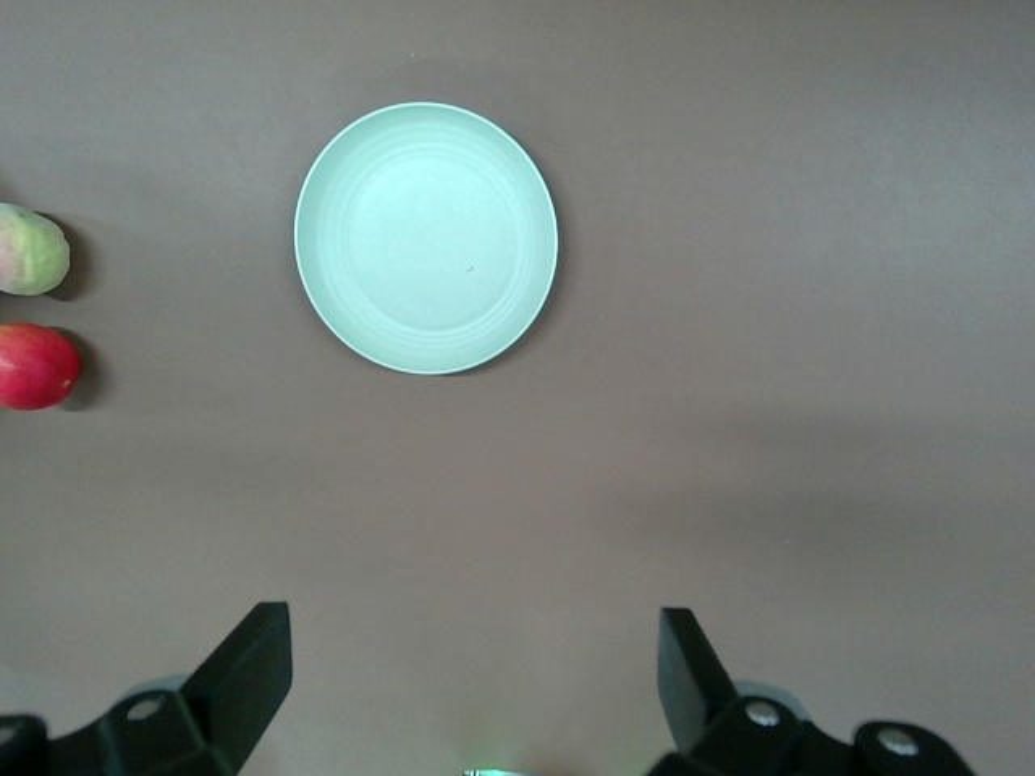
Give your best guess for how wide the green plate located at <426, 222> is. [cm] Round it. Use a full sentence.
The width across the green plate located at <426, 222> works out to 23 cm.

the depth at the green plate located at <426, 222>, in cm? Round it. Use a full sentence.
From where the picture was taken, the green plate located at <426, 222> is about 55 cm away.

